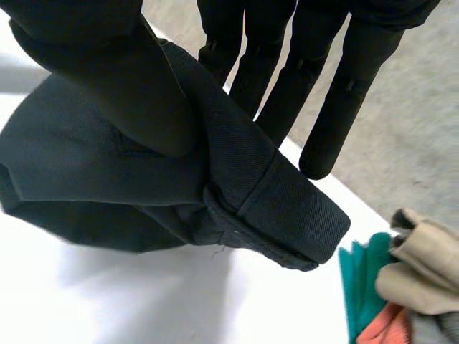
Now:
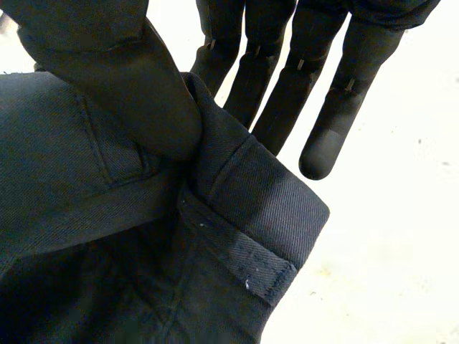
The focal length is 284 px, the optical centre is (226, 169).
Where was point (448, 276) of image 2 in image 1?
out of view
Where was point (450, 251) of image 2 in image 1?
out of view
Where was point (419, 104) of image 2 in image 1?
out of view
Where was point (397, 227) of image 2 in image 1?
out of view
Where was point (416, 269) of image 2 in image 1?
out of view
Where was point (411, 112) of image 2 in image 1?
out of view
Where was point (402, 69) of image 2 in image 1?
out of view
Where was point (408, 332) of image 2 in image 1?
out of view
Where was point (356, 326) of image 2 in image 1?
out of view
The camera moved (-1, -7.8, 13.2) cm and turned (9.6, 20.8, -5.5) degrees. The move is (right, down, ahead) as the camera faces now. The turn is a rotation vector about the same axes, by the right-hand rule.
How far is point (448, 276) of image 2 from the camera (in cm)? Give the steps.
Match in image 1: out of view, so can't triangulate
Depth by eye ≈ 49.1 cm
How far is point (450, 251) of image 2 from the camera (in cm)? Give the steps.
Match in image 1: out of view, so can't triangulate
Depth by eye ≈ 49.0 cm
